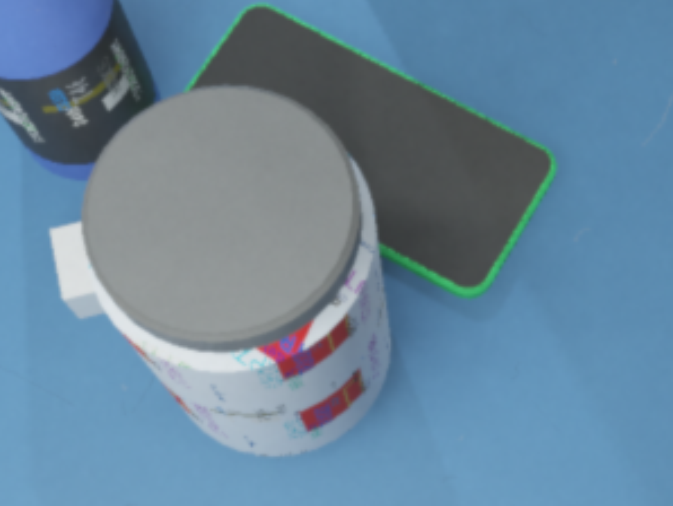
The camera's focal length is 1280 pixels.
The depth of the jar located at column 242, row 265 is 0.353 meters.
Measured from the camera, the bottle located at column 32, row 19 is 0.427 meters away.
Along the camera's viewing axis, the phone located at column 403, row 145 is 0.513 meters out.
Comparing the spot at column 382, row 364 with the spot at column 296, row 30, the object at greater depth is the spot at column 296, row 30.
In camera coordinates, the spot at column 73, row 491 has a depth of 0.483 meters.
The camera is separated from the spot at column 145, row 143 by 0.369 meters.
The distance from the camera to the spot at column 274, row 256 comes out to 0.354 meters.
